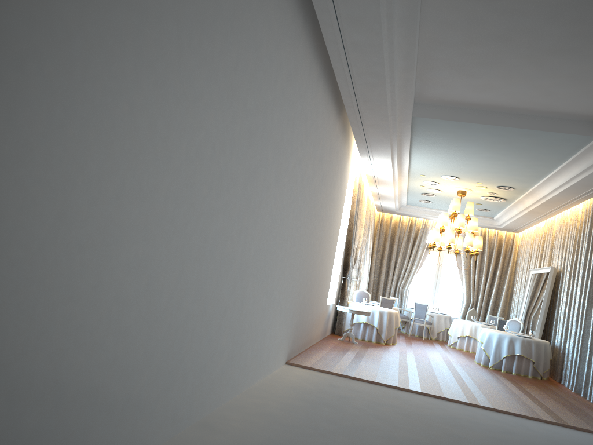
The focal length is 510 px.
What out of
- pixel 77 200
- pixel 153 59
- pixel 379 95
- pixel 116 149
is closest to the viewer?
pixel 77 200

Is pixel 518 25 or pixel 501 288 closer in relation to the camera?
pixel 518 25

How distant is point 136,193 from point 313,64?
4.23 meters

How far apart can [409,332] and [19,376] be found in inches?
618

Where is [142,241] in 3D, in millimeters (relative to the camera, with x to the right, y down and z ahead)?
(-913, 111, 3040)

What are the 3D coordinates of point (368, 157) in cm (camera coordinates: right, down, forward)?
(154, -140, 1106)

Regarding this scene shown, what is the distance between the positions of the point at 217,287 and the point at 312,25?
11.5ft

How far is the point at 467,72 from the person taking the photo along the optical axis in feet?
23.8

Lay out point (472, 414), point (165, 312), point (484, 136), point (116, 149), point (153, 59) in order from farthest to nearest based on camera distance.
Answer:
point (484, 136), point (472, 414), point (165, 312), point (153, 59), point (116, 149)

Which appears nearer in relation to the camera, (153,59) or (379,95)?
(153,59)

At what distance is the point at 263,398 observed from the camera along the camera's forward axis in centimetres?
562

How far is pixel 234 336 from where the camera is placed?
16.8 feet

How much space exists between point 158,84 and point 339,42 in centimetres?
349

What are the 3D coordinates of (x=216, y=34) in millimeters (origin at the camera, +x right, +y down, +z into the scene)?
(-560, -1311, 3584)

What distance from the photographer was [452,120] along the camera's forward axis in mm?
8613

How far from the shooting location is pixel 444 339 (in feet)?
54.9

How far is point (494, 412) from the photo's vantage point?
7.14 metres

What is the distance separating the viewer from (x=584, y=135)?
8.17m

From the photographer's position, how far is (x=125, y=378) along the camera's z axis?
311 centimetres

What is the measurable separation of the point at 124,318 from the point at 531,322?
12.8 m

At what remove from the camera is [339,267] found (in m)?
12.7

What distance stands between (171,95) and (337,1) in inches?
105
